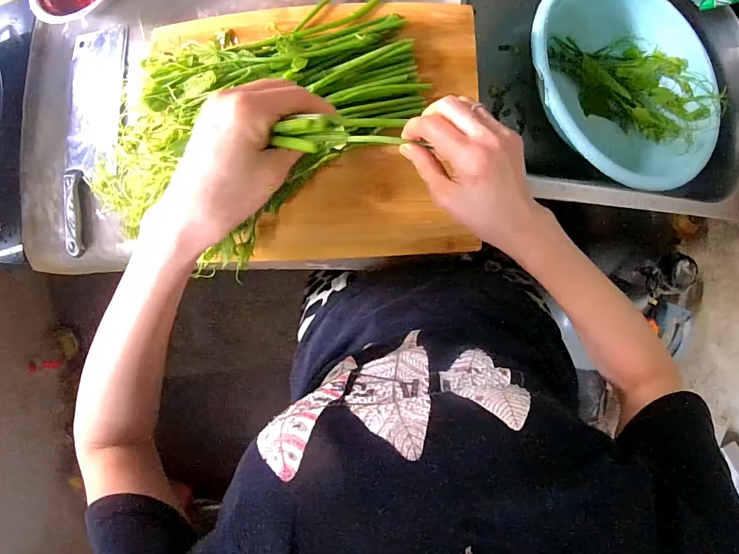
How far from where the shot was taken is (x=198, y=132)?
0.23m

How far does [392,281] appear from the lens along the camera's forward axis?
1.543 ft

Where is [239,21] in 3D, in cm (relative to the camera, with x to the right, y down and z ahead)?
(-15.4, -28.3, 40.6)

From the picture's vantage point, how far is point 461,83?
1.369ft

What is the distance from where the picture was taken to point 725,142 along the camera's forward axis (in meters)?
0.50

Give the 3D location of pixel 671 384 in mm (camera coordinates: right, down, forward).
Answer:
(265, 104, 307)

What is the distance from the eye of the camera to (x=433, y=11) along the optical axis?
1.320 ft

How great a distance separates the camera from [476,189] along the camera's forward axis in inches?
11.73

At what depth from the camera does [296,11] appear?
403 mm

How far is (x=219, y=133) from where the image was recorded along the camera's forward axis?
0.717 feet

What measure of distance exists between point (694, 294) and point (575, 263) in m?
0.69

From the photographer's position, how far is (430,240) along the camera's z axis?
47.3cm

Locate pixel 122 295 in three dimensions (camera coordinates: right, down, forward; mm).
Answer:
(-164, 16, 251)

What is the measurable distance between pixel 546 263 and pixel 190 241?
0.26 m

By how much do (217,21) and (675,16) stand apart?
669 millimetres

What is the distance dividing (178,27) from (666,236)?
2.850 feet

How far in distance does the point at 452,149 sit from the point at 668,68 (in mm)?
544
